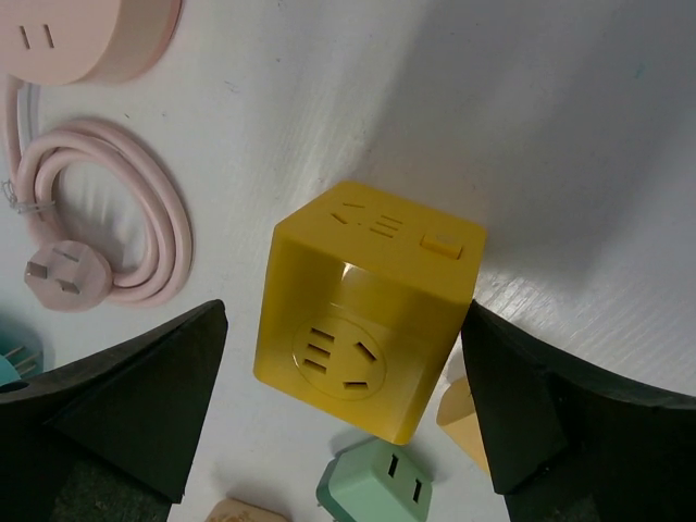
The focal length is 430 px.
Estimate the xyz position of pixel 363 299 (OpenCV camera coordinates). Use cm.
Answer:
(0.2, 1.1, 11.7)

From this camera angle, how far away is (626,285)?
0.489ft

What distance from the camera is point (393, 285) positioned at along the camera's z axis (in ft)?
0.369

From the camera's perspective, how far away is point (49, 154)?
0.699 ft

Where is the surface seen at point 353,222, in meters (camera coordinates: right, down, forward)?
(-0.001, -0.011, 0.135)

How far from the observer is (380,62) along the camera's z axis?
0.488 ft

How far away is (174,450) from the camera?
0.110 metres

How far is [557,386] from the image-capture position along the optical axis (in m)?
0.078

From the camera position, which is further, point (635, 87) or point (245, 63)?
point (245, 63)

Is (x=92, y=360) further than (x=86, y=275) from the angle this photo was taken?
No

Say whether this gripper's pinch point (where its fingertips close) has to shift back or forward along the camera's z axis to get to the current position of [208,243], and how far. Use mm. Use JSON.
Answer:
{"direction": "forward", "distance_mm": 60}

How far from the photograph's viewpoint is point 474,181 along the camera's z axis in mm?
154

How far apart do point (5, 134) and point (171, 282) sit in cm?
10.7

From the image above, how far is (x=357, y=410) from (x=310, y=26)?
0.437 feet

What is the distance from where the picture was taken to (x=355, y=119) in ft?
0.524

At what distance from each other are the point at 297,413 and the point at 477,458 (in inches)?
4.17

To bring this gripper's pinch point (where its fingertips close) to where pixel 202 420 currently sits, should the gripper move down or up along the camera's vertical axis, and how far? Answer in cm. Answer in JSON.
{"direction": "down", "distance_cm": 3.1}

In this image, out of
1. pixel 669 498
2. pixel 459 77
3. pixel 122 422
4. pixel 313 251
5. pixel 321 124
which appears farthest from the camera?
pixel 321 124

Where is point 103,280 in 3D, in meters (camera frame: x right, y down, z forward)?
(-0.132, 0.011, 0.222)

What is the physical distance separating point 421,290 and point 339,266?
2.3cm

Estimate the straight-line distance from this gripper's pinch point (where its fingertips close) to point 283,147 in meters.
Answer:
0.073

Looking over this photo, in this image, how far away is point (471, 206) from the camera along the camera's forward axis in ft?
0.516

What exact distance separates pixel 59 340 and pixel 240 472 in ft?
0.506

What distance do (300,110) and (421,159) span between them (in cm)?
5.1

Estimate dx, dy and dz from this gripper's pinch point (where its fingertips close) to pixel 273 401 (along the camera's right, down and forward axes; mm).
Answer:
(-41, 62, 90)

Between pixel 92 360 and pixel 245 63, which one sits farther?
pixel 245 63

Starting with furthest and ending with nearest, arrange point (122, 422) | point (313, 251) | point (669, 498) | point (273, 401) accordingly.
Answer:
point (273, 401)
point (313, 251)
point (122, 422)
point (669, 498)
